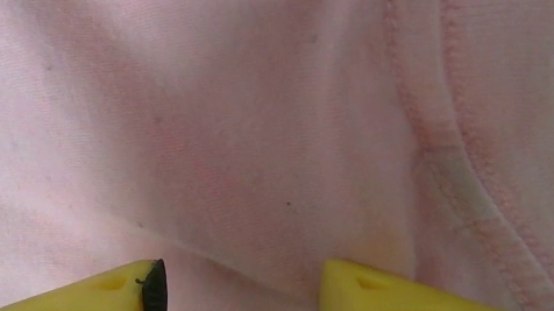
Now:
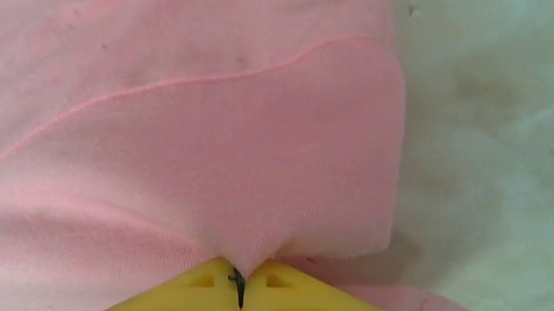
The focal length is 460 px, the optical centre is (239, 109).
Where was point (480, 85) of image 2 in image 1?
out of view
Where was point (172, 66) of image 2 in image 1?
out of view
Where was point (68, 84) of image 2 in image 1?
out of view
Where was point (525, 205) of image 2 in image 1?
out of view
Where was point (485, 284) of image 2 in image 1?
out of view
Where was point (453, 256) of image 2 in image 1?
out of view
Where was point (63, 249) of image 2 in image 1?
out of view
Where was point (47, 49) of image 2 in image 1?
out of view
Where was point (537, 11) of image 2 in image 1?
out of view
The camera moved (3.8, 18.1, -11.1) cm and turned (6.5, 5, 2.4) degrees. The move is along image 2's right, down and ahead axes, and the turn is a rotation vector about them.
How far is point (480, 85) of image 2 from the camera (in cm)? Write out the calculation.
Match in image 1: out of view, so can't triangulate
Estimated depth ≈ 15.9 cm
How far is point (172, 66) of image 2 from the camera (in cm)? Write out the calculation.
Match in image 1: out of view, so can't triangulate
Estimated depth ≈ 17.9 cm
